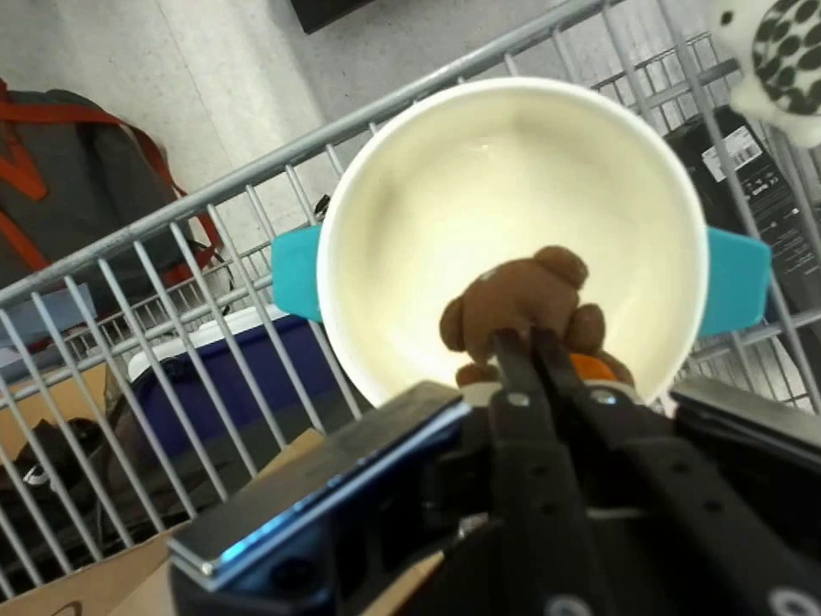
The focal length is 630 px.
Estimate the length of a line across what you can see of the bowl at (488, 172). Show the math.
True size ≈ 12.3 cm
Edges: (319, 243), (707, 234)
Size in the image = sqrt((707 - 319)^2 + (243 - 234)^2) = 388 px
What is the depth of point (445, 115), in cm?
20.8
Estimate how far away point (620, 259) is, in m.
0.215
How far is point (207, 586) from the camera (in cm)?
8.1
